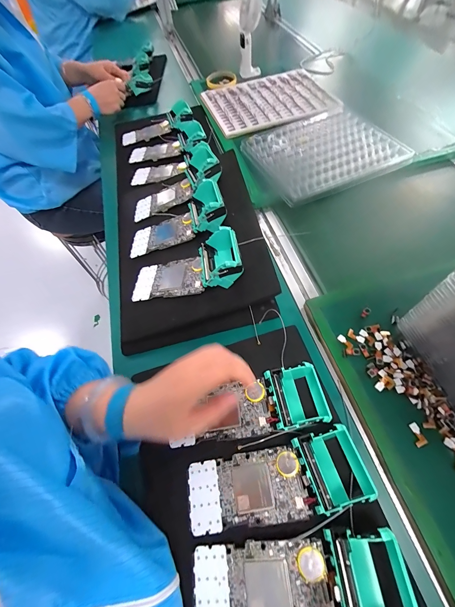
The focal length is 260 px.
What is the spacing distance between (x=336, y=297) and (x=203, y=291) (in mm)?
203

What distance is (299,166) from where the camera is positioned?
0.563 meters

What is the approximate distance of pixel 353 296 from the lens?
1.295 ft

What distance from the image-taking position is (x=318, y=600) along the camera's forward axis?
239 mm

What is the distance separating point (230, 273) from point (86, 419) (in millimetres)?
231

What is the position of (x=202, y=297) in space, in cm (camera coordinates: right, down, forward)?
(-3.7, -0.8, 37.9)

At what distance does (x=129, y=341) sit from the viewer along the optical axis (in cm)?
39.8

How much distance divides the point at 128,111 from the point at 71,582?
111.8cm

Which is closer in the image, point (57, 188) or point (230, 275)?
point (230, 275)

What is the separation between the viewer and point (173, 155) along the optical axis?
0.652 meters

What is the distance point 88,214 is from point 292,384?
84.7cm

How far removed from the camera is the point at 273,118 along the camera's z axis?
68.4cm

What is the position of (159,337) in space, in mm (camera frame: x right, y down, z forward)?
(-102, 51, 395)

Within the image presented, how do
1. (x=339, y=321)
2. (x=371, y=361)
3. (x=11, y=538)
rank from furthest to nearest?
(x=339, y=321) → (x=371, y=361) → (x=11, y=538)

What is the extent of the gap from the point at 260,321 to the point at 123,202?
41.0 cm

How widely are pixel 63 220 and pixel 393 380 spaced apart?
985 millimetres

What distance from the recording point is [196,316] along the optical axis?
377 mm

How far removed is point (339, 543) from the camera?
251 mm

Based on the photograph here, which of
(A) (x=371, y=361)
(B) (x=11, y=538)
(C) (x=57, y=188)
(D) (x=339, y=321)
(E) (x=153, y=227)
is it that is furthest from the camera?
(C) (x=57, y=188)

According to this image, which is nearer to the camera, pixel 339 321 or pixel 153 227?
pixel 339 321

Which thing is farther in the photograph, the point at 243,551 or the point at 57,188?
the point at 57,188

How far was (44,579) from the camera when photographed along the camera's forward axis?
0.187 m

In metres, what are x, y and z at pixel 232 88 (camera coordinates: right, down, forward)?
(0.015, -0.653, 0.799)
